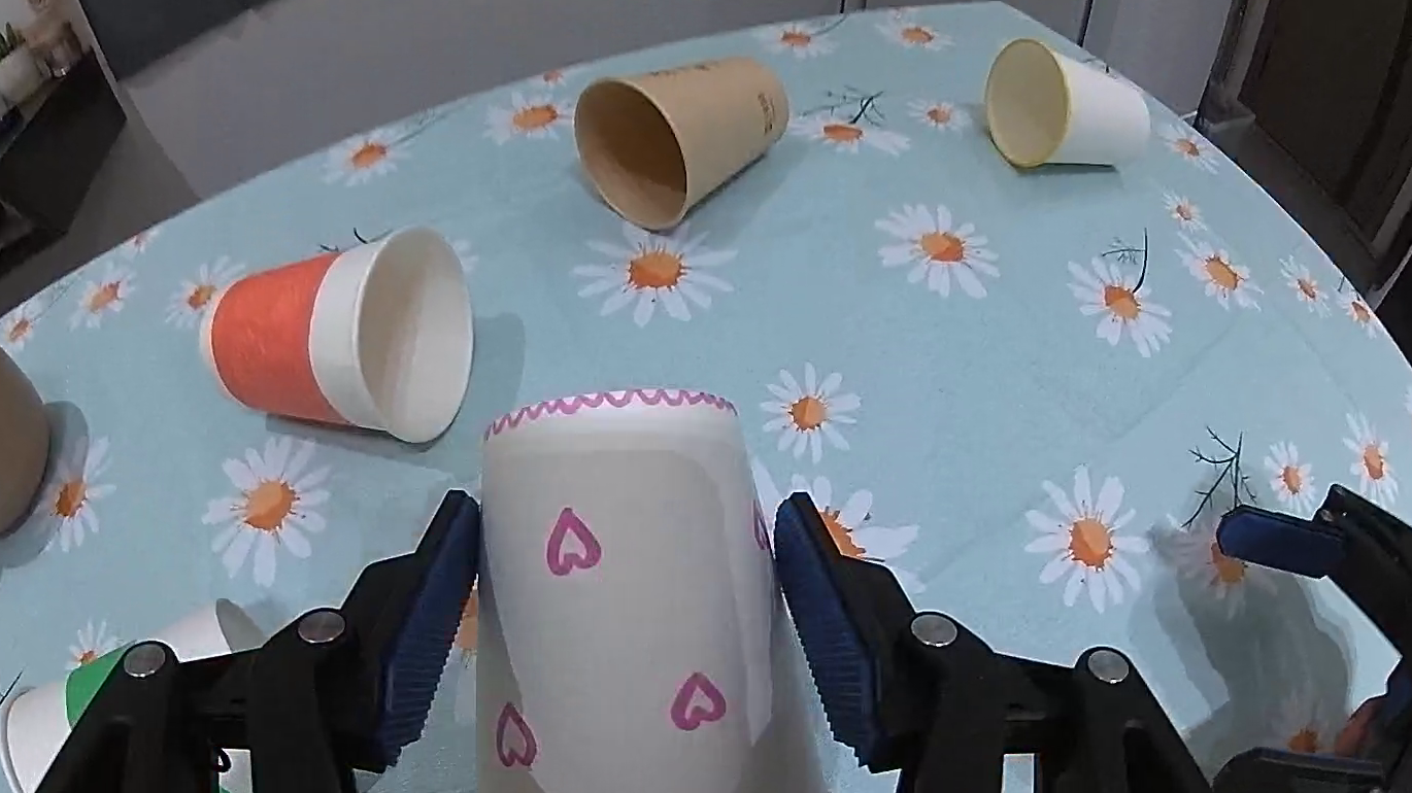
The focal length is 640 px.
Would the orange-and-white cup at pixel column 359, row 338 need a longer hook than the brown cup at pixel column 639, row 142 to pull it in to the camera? no
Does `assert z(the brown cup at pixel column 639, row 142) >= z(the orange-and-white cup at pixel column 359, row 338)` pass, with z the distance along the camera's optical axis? yes
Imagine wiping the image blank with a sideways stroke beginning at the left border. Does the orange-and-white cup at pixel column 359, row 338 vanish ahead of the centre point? yes
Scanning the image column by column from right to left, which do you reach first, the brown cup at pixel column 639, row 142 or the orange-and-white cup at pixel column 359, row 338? the brown cup
